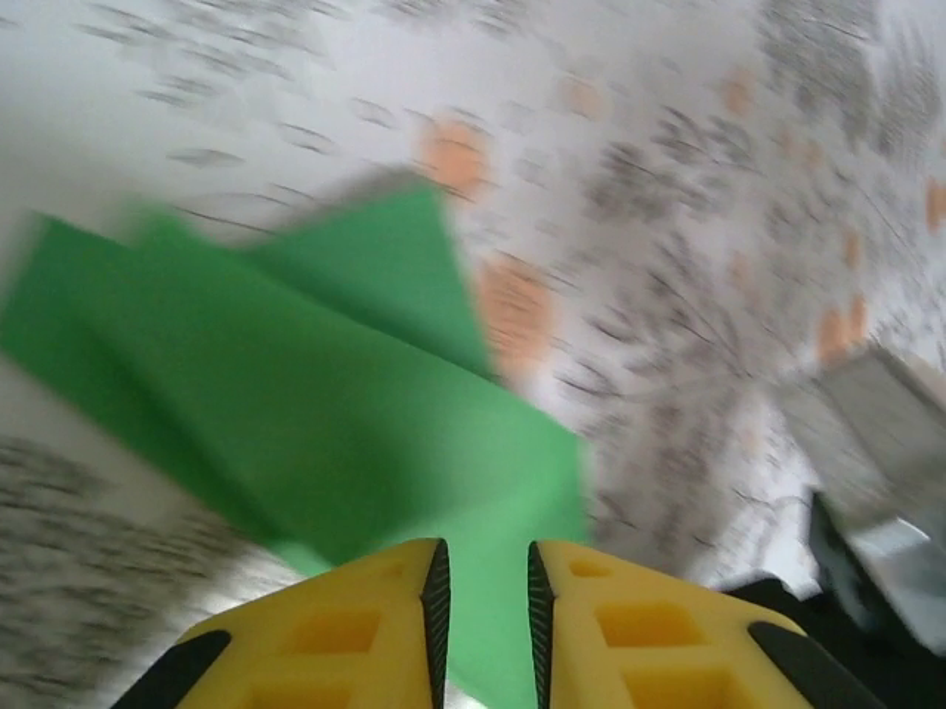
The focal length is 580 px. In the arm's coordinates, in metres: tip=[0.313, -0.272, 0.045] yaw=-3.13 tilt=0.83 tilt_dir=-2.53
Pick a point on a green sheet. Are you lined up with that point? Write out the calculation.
Green sheet: at (336, 439)
Spot straight below the gripper: (393, 526)
Error right in the picture ≈ -0.012 m
Error up in the picture ≈ 0.019 m
Picture right, in the arm's axes = (cos(yaw), sin(yaw)) = (cos(-3.13), sin(-3.13)) = (-1.000, -0.012)
Picture up, in the arm's axes = (-sin(yaw), cos(yaw)) = (0.012, -1.000)
Move = error right × picture right + error up × picture up = -0.012 × (-1.000, -0.012) + 0.019 × (0.012, -1.000) = (0.012, -0.019) m
Target = tip + move = (0.313, -0.272) + (0.012, -0.019) = (0.325, -0.291) m
Distance to move = √(0.012² + (-0.019)²) = 0.022 m
Lined up (within 0.02 m)? 0.022 ≥ 0.02, so no
